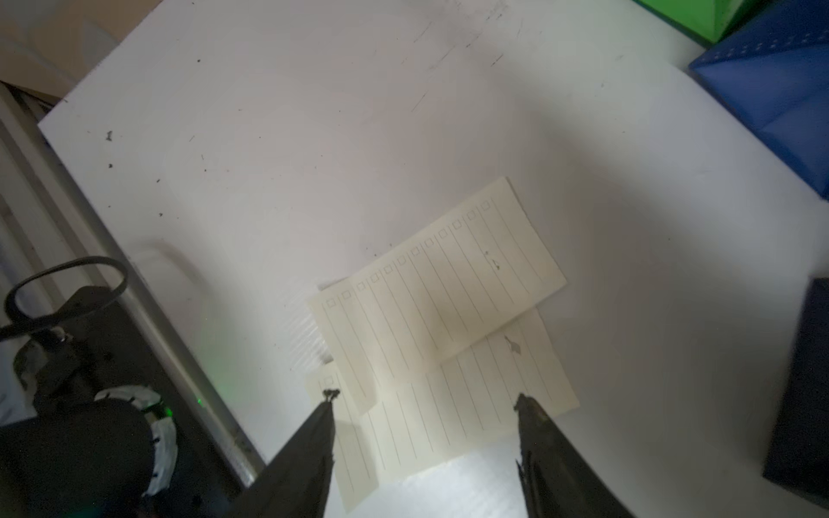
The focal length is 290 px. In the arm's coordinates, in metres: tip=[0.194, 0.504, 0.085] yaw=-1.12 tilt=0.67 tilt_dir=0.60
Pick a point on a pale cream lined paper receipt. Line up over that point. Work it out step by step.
Pale cream lined paper receipt: pixel (453, 283)
Where the gripper would land: (436, 375)
Error right in the picture ~ 0.010 m
Error up in the picture ~ 0.048 m
Picture right, in the arm's axes = (cos(yaw), sin(yaw)) = (cos(-1.12), sin(-1.12)) = (0.436, -0.900)
Picture up, in the arm's axes = (-sin(yaw), cos(yaw)) = (0.900, 0.436)
Move = error right * picture right + error up * picture up = 0.010 * (0.436, -0.900) + 0.048 * (0.900, 0.436) = (0.048, 0.012) m
Goal = tip + move = (0.194, 0.504) + (0.048, 0.012) = (0.242, 0.516) m
Distance to move = sqrt(0.048**2 + 0.012**2) = 0.049 m
Lined up before moving (within 0.02 m)? 0.049 >= 0.02, so no
